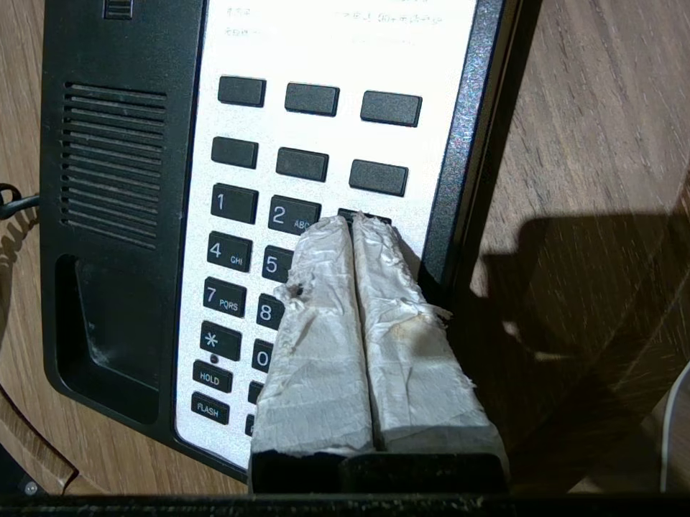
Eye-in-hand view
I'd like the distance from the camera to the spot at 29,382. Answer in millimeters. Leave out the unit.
236
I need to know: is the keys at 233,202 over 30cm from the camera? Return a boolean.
False
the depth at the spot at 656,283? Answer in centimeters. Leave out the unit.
14.3
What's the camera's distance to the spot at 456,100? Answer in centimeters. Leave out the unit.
11.5
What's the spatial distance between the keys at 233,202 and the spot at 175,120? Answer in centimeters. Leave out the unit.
3.3
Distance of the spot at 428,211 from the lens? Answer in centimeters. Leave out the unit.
12.2
